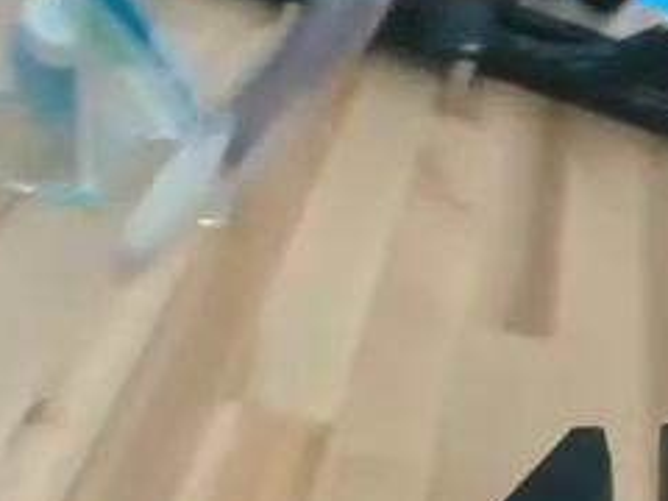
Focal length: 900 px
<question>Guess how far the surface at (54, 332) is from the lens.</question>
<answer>383 mm</answer>
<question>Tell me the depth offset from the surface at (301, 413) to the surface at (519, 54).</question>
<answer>200 mm</answer>
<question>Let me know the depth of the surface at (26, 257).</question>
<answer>409 mm</answer>
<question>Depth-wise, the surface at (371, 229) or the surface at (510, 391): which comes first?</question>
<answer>The surface at (510, 391)</answer>
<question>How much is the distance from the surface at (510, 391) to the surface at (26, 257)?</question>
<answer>208 mm</answer>
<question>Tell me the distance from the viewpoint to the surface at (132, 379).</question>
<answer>372 mm</answer>
